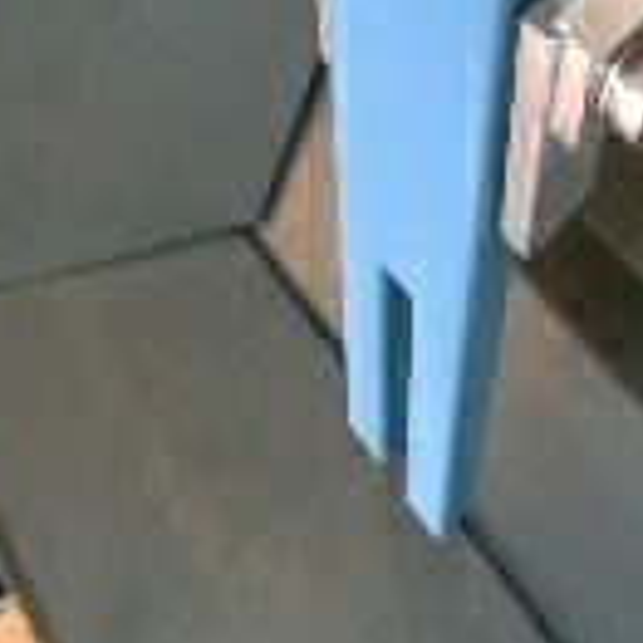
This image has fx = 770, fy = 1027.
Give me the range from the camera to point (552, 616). 16.2 inches
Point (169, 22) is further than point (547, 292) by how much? 4.4 inches
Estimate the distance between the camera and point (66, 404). 20.0 inches
